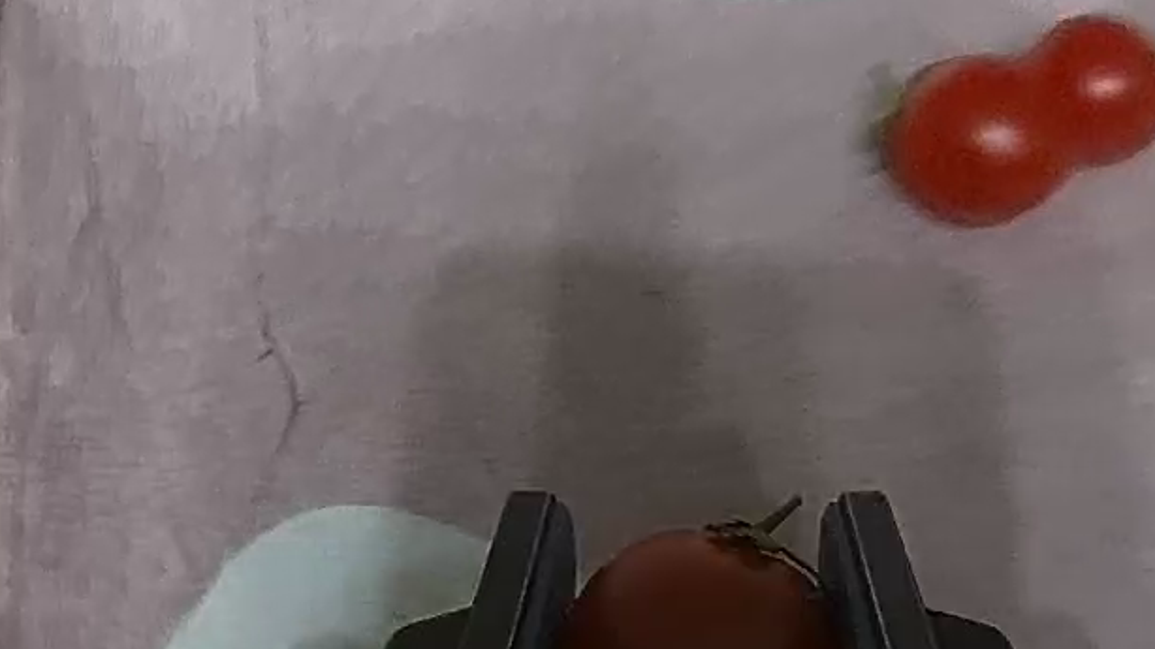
Would the dark tomato at column 965, row 142 have to shift to the right or to the left to be centred horizontally in the shot?
Answer:
Left
Is the dark tomato at column 965, row 142 narrow enough to go between the gripper's fingers at their full opening of 2 in? Return a boolean.
Answer:
True
